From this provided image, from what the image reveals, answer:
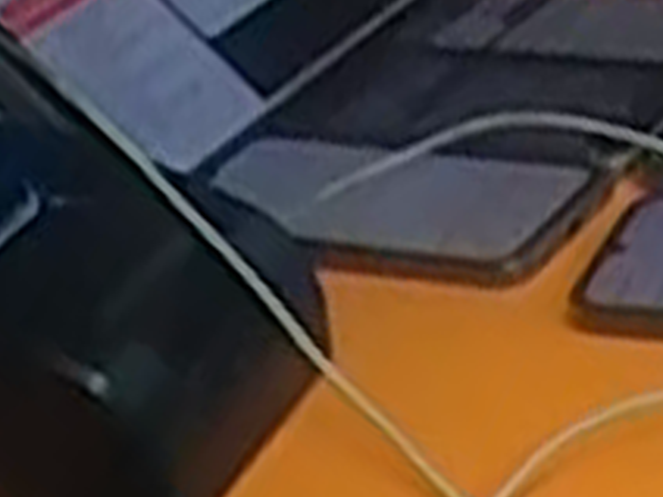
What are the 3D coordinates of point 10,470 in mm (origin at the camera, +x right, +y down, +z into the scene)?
(-96, 67, 633)

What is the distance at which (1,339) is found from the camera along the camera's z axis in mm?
617

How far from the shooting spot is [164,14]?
2.857 ft

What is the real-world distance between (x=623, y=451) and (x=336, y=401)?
0.289ft

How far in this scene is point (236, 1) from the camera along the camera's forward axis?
2.923 feet

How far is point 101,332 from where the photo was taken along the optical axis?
63.2cm

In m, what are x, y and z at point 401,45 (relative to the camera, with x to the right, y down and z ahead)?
(0.029, -0.085, 0.876)

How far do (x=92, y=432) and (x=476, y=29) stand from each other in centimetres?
34.5

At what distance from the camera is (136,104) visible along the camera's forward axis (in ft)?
2.730

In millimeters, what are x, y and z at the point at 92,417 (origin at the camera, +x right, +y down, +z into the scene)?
(-69, 49, 608)

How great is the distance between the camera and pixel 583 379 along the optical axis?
26.67 inches

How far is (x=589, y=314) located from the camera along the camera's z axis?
0.677 meters

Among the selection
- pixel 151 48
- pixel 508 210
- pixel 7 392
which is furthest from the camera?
pixel 151 48

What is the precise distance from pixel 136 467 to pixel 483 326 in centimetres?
13.7

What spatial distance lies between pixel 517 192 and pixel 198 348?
0.167 m

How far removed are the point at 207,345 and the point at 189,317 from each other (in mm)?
10

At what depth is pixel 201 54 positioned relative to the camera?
34.28 inches

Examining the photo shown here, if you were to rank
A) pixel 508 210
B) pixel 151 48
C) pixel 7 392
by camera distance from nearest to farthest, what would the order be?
pixel 7 392 < pixel 508 210 < pixel 151 48

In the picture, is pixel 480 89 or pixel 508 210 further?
pixel 480 89

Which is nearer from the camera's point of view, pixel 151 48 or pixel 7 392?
pixel 7 392

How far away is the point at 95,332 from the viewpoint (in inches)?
24.90
